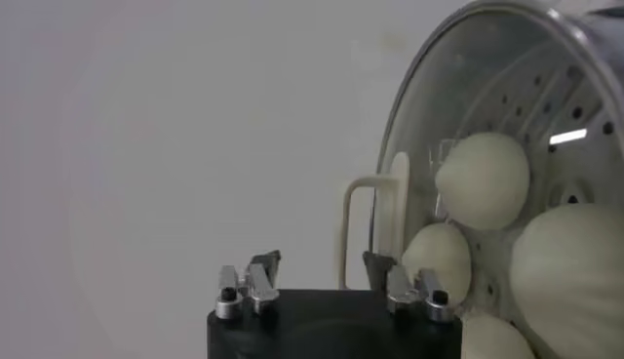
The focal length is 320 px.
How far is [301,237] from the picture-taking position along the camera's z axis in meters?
0.53

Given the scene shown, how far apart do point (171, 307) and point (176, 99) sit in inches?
13.11

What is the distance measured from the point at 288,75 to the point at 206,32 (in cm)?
15.5

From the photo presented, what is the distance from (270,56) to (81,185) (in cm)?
37.1

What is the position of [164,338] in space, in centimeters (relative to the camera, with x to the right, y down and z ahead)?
(-23.2, 24.4, 49.4)

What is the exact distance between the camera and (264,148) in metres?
0.53

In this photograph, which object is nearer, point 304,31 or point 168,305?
point 168,305

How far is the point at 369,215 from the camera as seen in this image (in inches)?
21.54

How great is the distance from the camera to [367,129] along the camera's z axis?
1.766 ft

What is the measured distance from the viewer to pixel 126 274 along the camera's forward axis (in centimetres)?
50.1

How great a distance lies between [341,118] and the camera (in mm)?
537

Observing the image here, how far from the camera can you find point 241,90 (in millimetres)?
527

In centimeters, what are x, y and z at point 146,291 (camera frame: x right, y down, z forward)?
(-26.2, 17.2, 49.9)

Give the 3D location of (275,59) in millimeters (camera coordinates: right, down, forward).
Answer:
(-64, -203, 535)

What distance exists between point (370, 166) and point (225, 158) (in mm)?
239

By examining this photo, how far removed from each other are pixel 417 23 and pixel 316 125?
263mm

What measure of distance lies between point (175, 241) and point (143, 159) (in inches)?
5.54

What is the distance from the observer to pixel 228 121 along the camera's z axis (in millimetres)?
525

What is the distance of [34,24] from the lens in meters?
0.51
